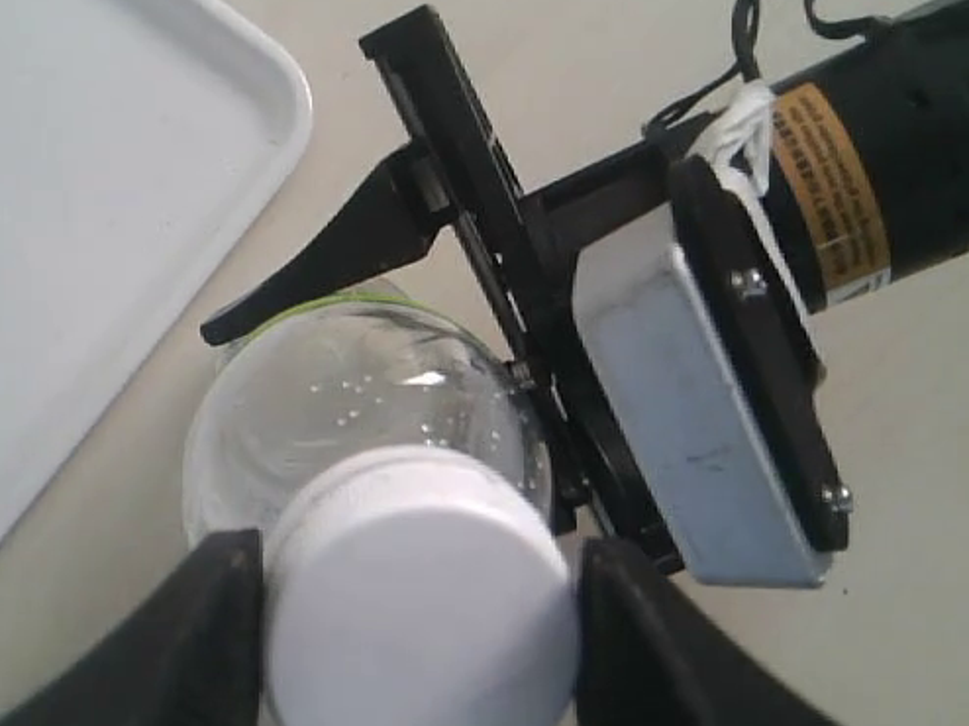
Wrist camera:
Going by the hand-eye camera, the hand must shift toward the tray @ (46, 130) up.
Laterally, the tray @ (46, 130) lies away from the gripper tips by 5.5 in to the left.
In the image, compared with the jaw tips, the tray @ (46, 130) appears higher.
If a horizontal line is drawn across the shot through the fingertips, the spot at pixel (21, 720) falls below it.
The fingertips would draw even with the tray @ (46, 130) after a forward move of 10.3 in.
